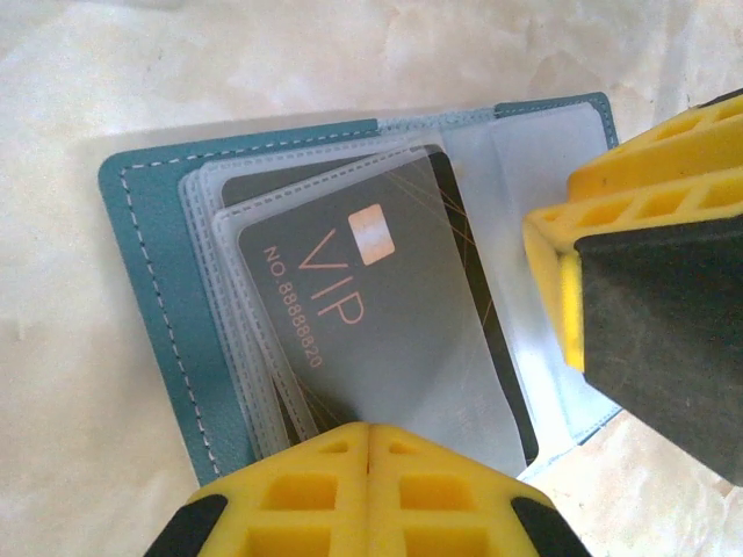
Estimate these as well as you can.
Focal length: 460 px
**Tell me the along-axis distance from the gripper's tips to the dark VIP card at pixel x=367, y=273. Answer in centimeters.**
1.7 centimeters.

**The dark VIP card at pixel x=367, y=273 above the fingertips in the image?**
Yes.

